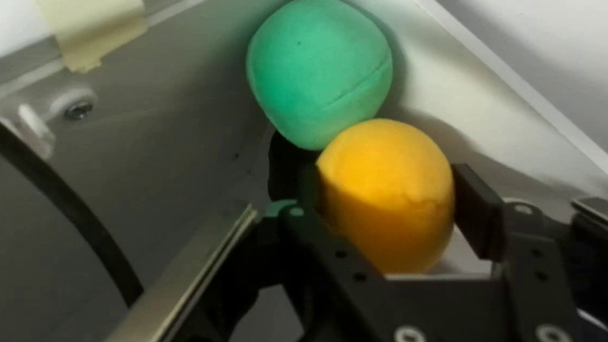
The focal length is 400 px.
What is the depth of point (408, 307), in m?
0.077
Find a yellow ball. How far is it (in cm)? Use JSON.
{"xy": [387, 197], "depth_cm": 13.6}
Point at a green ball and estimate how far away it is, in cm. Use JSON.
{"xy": [319, 69], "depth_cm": 15.7}
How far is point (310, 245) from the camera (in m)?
0.100
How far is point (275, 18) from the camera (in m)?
0.166
